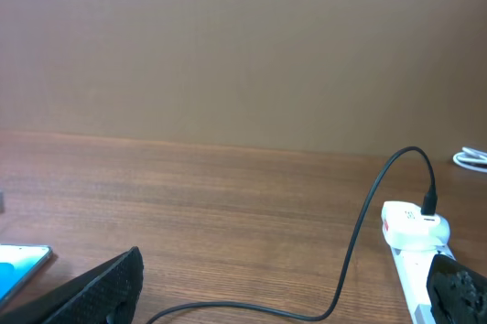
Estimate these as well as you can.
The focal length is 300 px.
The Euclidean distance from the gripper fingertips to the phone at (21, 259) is 37.3 centimeters.
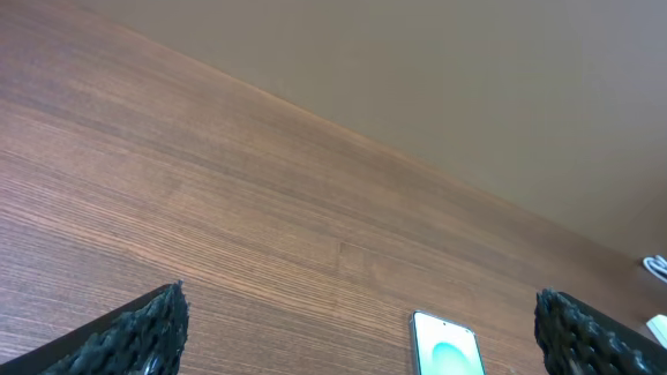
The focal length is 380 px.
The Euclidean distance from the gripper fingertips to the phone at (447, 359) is 26.4 centimeters.
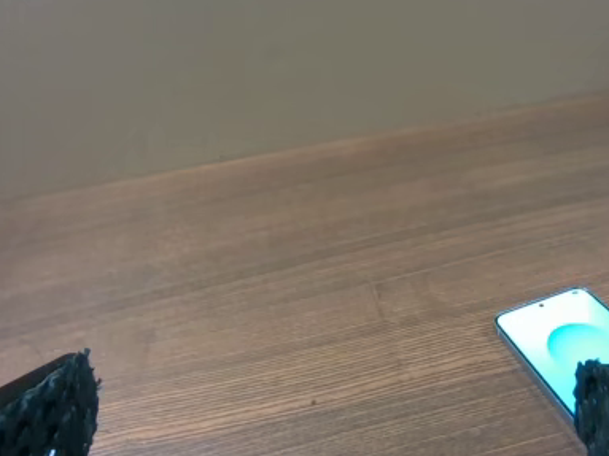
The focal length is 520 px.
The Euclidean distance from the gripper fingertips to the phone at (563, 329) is 26.5 centimeters.
